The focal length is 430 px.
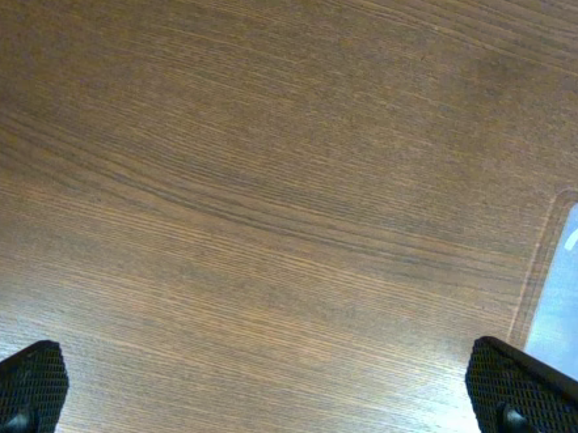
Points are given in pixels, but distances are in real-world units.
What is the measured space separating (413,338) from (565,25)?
249 millimetres

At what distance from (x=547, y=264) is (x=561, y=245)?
0.018 metres

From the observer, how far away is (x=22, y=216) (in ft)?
0.960

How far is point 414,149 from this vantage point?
1.005ft

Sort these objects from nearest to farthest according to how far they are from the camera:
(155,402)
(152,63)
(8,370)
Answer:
(8,370)
(152,63)
(155,402)

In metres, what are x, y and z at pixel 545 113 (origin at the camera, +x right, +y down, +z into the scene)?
(0.184, -0.074, 0.310)

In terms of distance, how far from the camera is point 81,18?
0.284m

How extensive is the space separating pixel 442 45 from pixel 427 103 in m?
0.042

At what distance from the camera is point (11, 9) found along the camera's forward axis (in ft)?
0.921

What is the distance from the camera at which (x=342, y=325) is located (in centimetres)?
31.4

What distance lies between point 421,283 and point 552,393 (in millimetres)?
251

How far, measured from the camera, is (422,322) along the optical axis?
318mm

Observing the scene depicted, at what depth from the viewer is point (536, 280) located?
32.0 centimetres

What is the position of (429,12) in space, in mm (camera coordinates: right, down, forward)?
(98, -143, 299)

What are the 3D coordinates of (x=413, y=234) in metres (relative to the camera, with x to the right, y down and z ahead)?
(0.090, 0.013, 0.312)

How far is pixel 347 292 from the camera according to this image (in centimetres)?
31.2

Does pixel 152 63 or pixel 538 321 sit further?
pixel 538 321

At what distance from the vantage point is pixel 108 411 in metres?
0.309

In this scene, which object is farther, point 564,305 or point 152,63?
point 564,305

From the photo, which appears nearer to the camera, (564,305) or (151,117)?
(151,117)

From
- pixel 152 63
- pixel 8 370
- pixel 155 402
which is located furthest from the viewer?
pixel 155 402

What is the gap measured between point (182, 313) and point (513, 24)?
12.31 inches

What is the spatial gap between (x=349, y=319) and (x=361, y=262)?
4.3 centimetres
